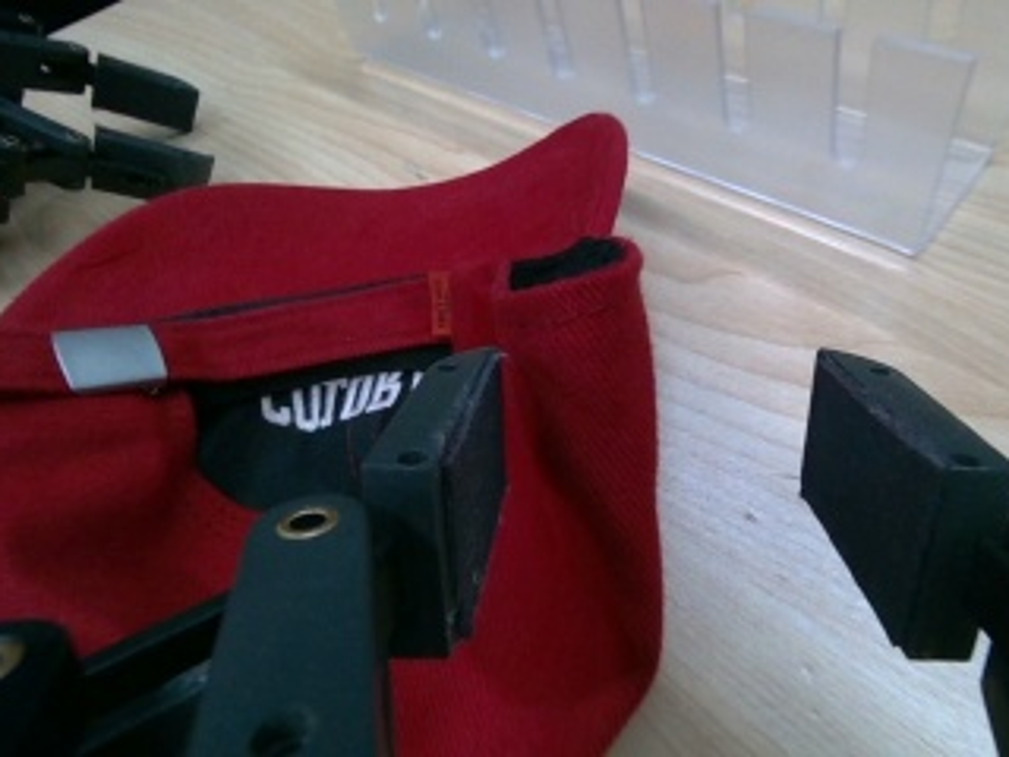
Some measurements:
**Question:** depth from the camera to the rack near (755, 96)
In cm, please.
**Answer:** 21.7 centimetres

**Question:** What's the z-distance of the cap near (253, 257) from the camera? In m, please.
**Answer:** 0.230 metres

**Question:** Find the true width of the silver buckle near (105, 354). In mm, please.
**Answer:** 15 millimetres

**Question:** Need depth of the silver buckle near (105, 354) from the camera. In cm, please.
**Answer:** 17.4 centimetres

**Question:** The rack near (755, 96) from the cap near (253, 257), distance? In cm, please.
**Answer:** 17.3 centimetres

